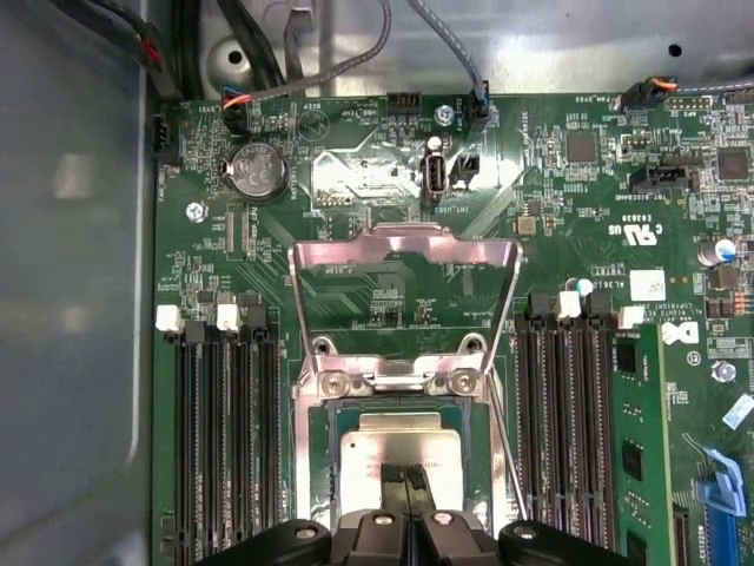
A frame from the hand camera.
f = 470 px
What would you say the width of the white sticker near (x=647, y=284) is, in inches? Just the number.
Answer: 0.5
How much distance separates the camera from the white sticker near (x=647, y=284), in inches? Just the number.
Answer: 6.8
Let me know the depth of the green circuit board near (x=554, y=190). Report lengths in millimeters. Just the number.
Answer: 176
